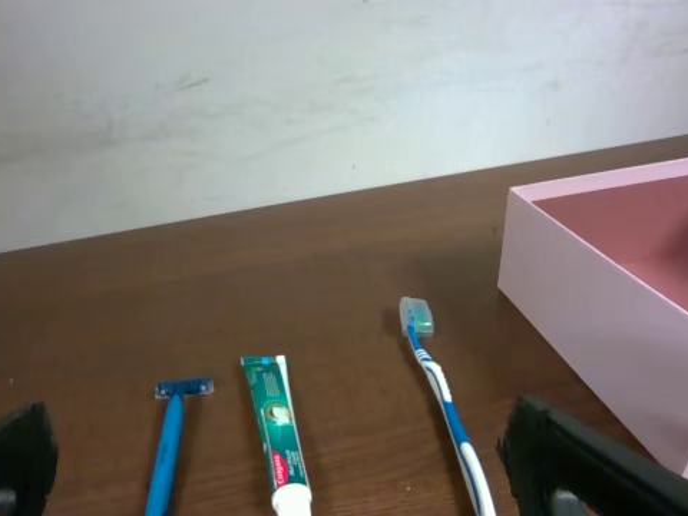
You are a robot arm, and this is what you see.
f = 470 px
Q: How far forward must the end effector still travel before its fingertips draw level with the small blue razor @ [198, 386]? Report lengths in millimeters.
A: ~198 mm
Q: Should the TCP slide left or right to align with the small blue razor @ [198, 386]?
A: Left
